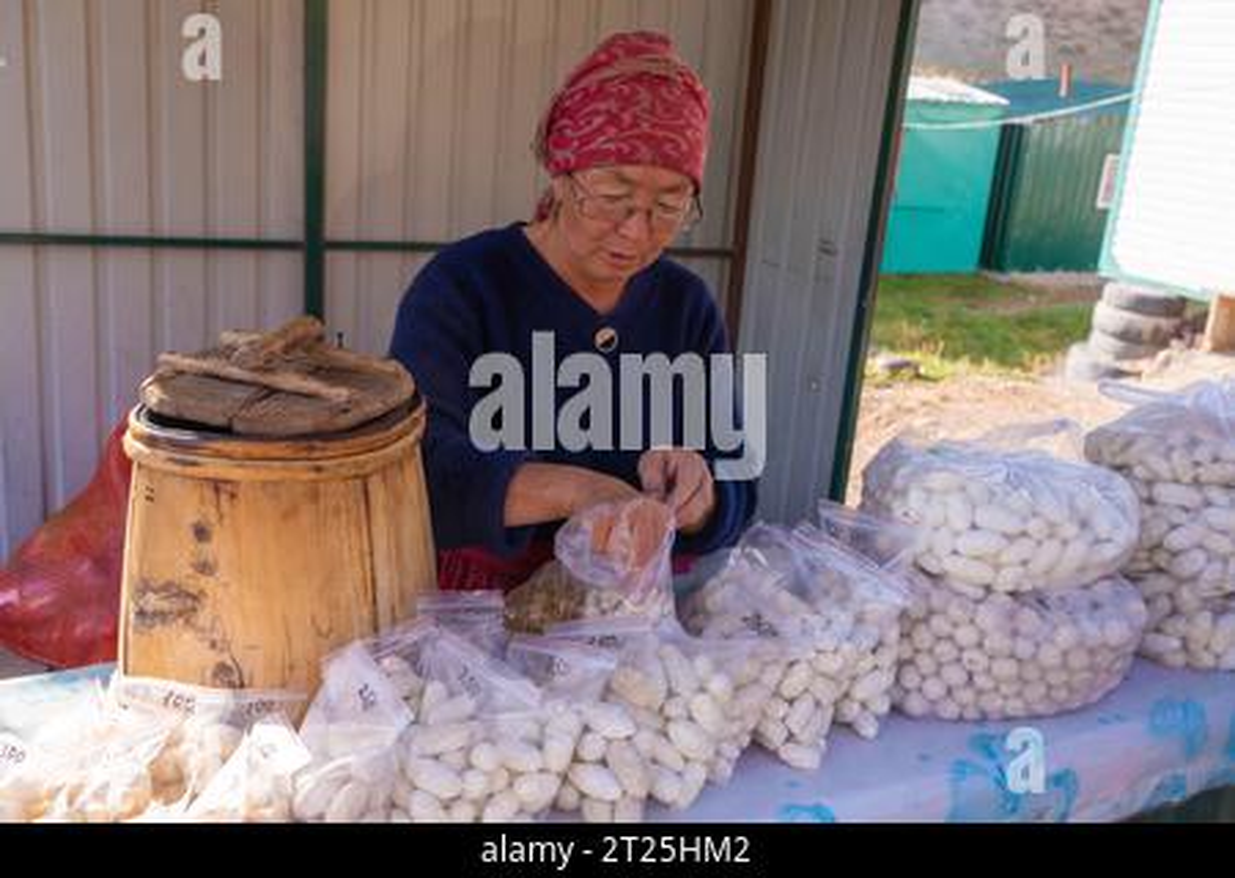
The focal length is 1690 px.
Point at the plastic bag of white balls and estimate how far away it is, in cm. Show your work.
Position in the image: (1005, 514)
Edges: (865, 487), (1134, 541)
Apparent size = √((1134 − 865)² + (541 − 487)²) = 274 px
Physical size ≈ 31.1 cm
Depth = focal length × physical size / apparent size = 1690 × 31.1 / 274 = 191.8 cm
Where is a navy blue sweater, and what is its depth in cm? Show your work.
Position in the image: (506, 322)
Edges: (393, 338), (753, 481)
Apparent size = √((753 − 393)² + (481 − 338)²) = 387 px
Physical size ≈ 46.9 cm
Depth = focal length × physical size / apparent size = 1690 × 46.9 / 387 = 204.8 cm
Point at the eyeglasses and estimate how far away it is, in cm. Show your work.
Position in the image: (629, 207)
Edges: (574, 198), (701, 218)
Apparent size = √((701 − 574)² + (218 − 198)²) = 129 px
Physical size ≈ 14.6 cm
Depth = focal length × physical size / apparent size = 1690 × 14.6 / 129 = 191.3 cm
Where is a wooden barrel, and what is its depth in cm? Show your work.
Position in the image: (270, 550)
Edges: (122, 602), (426, 495)
Apparent size = √((426 − 122)² + (602 − 495)²) = 322 px
Physical size ≈ 30.9 cm
Depth = focal length × physical size / apparent size = 1690 × 30.9 / 322 = 162.2 cm
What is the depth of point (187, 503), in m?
1.581
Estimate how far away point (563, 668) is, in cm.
170.0
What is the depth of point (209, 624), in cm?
161.5
